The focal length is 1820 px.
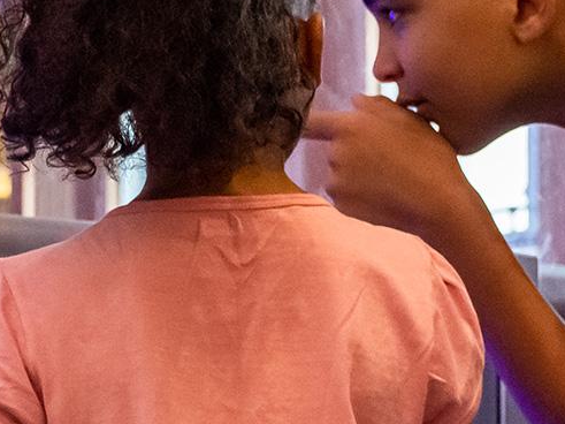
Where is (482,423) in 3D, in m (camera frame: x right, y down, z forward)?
(0.17, 0.17, 1.51)

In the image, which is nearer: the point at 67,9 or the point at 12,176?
the point at 67,9

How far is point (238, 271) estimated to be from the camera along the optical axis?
3.08 ft

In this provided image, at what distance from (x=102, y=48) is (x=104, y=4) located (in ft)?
0.08

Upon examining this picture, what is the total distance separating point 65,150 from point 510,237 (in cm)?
127

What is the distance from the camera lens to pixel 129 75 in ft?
2.89

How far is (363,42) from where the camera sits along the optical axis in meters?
1.92

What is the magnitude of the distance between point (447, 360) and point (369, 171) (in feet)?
0.50

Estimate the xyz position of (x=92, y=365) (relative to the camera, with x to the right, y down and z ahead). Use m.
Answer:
(-0.09, 0.08, 0.91)

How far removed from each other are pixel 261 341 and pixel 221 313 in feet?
0.08

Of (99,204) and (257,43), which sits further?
(99,204)

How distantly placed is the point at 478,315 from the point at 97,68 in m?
0.28

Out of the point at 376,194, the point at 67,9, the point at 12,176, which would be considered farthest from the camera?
the point at 12,176

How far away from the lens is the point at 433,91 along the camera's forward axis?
42.0 inches

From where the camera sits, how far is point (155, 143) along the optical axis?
0.92 meters

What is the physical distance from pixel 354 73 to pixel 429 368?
992mm

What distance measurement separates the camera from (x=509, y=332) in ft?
3.34

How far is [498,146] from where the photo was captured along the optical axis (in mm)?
2111

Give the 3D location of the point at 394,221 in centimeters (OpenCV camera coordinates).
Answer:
(6, 1, 105)

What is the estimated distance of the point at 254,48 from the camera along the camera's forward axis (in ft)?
2.99

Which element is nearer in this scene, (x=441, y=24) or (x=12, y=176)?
(x=441, y=24)

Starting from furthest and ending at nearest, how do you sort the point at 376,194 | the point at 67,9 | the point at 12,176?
the point at 12,176, the point at 376,194, the point at 67,9

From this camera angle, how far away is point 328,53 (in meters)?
1.89
